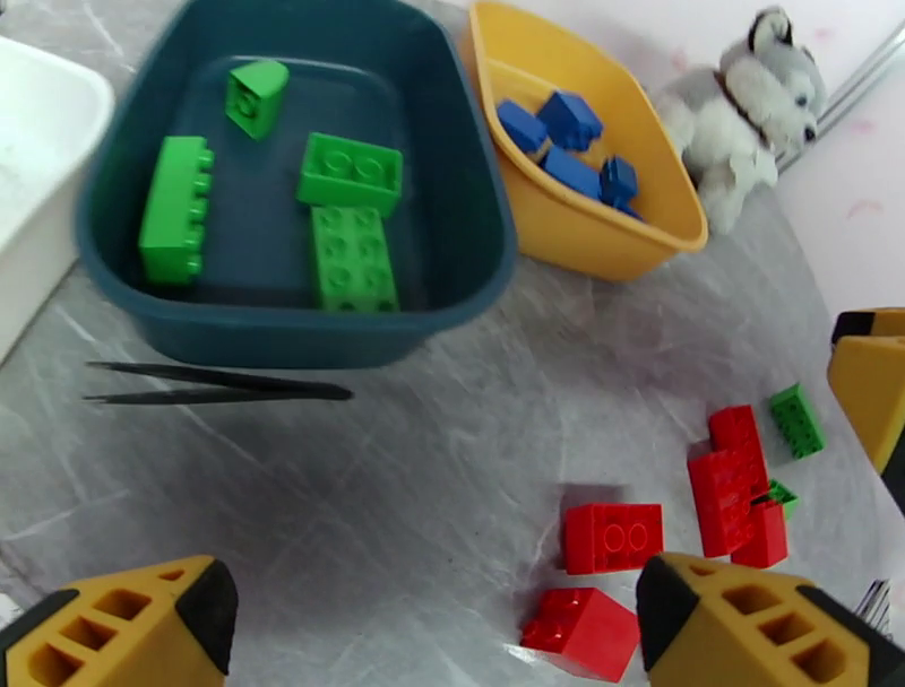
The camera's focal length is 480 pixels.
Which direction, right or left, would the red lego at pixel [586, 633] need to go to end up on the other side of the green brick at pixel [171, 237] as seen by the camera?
left
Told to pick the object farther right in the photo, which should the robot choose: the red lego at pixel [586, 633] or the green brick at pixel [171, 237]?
the red lego
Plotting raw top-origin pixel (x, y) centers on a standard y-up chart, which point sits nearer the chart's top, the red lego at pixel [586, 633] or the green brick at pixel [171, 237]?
the red lego
